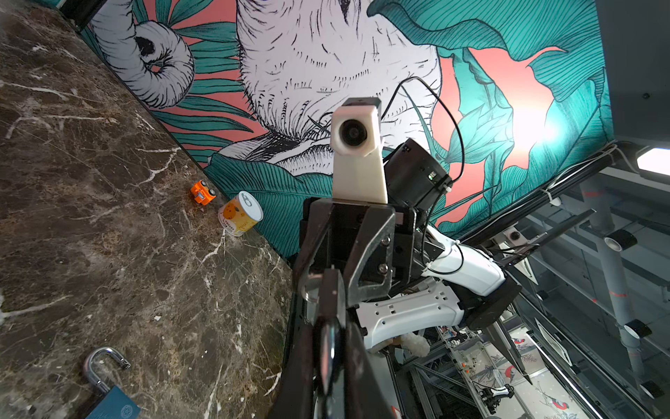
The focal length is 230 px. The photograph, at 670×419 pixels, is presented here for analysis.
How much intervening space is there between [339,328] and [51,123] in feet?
1.534

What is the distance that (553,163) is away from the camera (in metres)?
0.678

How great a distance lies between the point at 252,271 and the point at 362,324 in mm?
252

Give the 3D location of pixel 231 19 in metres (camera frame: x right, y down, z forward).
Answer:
(-0.215, -0.383, 0.527)

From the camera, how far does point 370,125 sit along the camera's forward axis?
0.175 m

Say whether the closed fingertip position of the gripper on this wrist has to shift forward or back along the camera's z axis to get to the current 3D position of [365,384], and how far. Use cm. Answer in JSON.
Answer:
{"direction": "back", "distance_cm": 3.1}

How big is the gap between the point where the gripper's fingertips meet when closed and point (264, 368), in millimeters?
383

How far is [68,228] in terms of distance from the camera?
0.270 meters

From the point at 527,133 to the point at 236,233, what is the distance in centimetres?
79.2

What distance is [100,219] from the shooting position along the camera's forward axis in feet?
1.000

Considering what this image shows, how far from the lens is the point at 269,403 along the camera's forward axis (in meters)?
0.367

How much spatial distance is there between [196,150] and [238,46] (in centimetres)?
26.4

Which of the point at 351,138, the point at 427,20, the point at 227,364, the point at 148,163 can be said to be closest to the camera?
the point at 351,138

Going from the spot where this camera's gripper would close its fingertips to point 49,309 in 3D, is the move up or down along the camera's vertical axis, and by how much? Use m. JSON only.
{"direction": "down", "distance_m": 0.044}

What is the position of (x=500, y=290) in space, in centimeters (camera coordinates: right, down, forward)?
(28.5, 13.6, 38.6)

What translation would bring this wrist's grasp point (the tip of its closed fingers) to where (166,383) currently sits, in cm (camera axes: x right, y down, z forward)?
(-18.3, 14.3, 17.4)

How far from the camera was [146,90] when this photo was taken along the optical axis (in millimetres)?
569

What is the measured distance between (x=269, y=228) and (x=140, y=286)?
0.416 m

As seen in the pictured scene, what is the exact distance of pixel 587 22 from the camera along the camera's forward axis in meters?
0.542

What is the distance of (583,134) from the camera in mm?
648

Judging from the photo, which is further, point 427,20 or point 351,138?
point 427,20

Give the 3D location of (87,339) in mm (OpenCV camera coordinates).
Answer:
(-238, 128, 232)

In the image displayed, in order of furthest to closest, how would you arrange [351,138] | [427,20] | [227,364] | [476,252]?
[427,20], [476,252], [227,364], [351,138]

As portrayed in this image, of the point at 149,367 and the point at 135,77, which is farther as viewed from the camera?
the point at 135,77

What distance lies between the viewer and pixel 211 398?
0.300 m

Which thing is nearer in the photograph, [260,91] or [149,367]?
[149,367]

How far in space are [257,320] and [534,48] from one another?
0.841 meters
